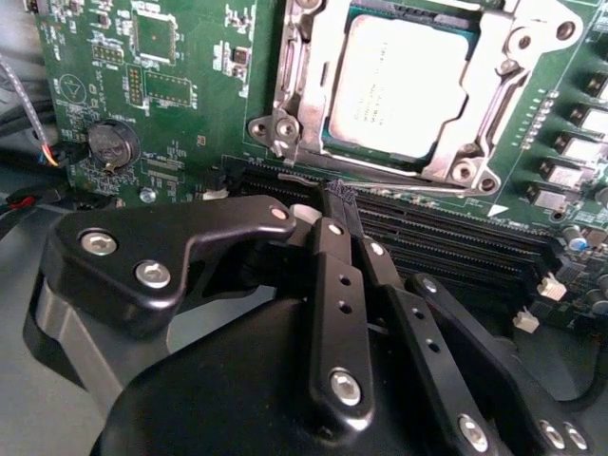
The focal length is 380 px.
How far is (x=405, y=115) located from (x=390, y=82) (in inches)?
0.51

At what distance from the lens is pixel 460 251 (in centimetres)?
16.5

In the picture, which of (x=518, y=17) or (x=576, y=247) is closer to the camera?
(x=518, y=17)

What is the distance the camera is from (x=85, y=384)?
2.65 inches

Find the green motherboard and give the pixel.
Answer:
(181, 85)

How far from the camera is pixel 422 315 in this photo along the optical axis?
0.096 meters

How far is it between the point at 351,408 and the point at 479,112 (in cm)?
11.2

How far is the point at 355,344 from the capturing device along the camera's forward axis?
0.073m

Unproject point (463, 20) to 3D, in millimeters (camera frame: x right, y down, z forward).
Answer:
(51, -65, 118)

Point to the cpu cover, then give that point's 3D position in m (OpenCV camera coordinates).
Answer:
(303, 90), at (0.000, -0.049, 0.136)

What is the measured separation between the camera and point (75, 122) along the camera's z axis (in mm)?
171

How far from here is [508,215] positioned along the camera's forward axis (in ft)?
0.508

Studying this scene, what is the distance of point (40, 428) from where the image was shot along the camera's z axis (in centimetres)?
11.1

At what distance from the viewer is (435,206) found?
6.26 inches

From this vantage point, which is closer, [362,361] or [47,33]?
[362,361]

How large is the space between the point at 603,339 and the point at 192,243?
0.186m

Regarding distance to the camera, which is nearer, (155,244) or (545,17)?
(155,244)

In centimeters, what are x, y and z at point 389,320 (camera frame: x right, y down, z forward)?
(2.2, 2.4, 9.5)

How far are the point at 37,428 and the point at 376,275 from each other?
4.36 inches
